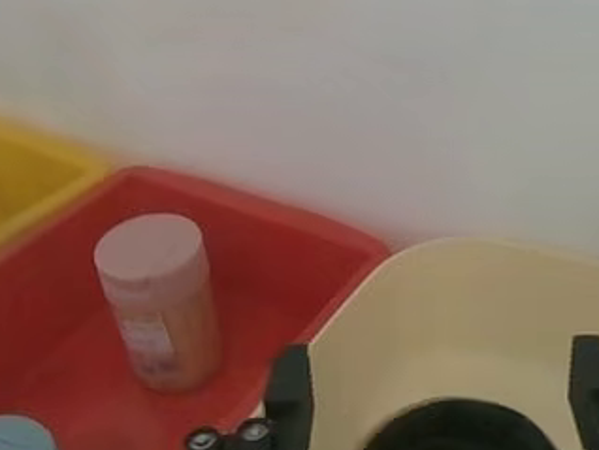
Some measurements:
nearer of the point at (338,211) and the point at (569,230) - the point at (569,230)
the point at (515,373) z-depth - 0.371 m
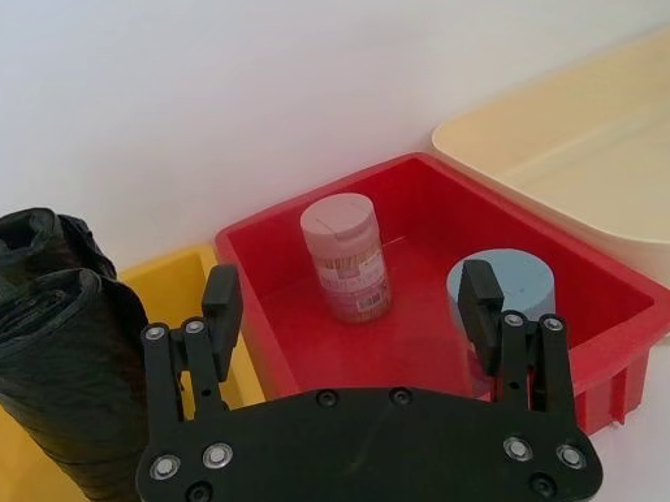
nearer of the point at (530,338) and the point at (24,259) - the point at (530,338)
the point at (593,369) z-depth - 0.217 m
